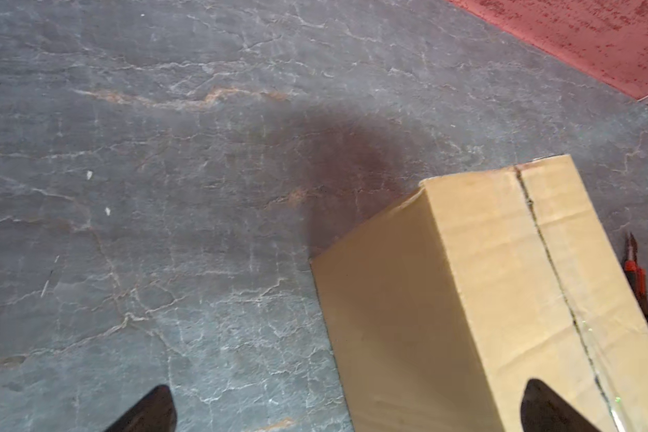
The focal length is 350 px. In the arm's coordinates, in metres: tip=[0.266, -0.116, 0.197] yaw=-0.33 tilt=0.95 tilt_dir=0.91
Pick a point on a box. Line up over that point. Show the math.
Box: pixel (474, 293)
Spot straight below the gripper: (235, 381)
Offset right in the image ~ 0.076 m
Offset up in the image ~ 0.037 m
Image right, in the arm's axes = (cos(yaw), sin(yaw)) = (cos(-0.33), sin(-0.33)) = (0.946, -0.324)
Image up, in the arm's axes = (-sin(yaw), cos(yaw)) = (0.324, 0.946)
Move = offset right * image right + offset up * image up = 0.076 * (0.946, -0.324) + 0.037 * (0.324, 0.946) = (0.084, 0.010) m
Goal = tip + move = (0.266, -0.116) + (0.084, 0.010) = (0.350, -0.106) m
Length of the move = sqrt(0.084**2 + 0.010**2) = 0.085 m
Already lined up (within 0.02 m)? 0.085 >= 0.02, so no
